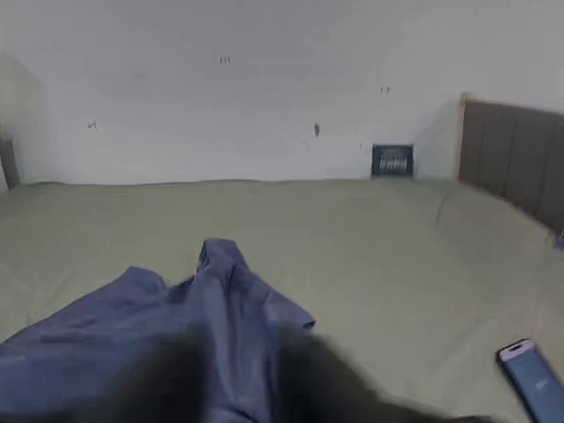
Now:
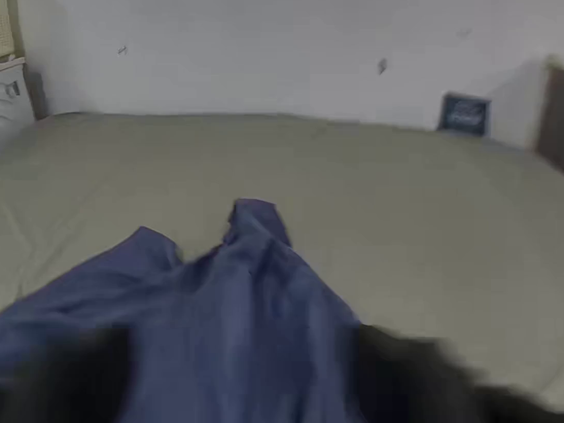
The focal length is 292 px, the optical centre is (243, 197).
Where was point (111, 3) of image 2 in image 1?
[82, 81]
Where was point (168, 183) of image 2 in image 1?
[146, 236]
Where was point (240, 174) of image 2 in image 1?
[204, 226]
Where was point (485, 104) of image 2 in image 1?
[409, 148]
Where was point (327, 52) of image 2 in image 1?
[269, 122]
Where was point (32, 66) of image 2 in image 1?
[5, 136]
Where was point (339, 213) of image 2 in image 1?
[285, 245]
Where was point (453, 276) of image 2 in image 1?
[377, 274]
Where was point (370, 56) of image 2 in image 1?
[306, 123]
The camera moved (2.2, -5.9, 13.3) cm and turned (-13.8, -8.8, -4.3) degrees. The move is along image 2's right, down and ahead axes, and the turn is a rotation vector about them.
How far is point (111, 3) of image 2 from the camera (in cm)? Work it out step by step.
In image 1: (82, 81)
Lens distortion: too large to triangulate
Estimated depth ≈ 94.8 cm
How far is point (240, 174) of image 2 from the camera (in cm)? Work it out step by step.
In image 1: (204, 226)
Lens distortion: small
Without the rotation = (204, 226) rotated by (13.8, 8.8, 4.3) degrees = (250, 154)
Parallax in y = 154 − 174 = -20 px
Pixels from centre = 154 − 197 = -43 px
Depth = (focal length × move down − pixels from centre × move ahead) / parallax = (292 × (-5.9) − (-43) × 13.3) / (-20) = (-1722.8 − (-571.9)) / (-20) = -1150.9 / (-20) = 57.5 cm
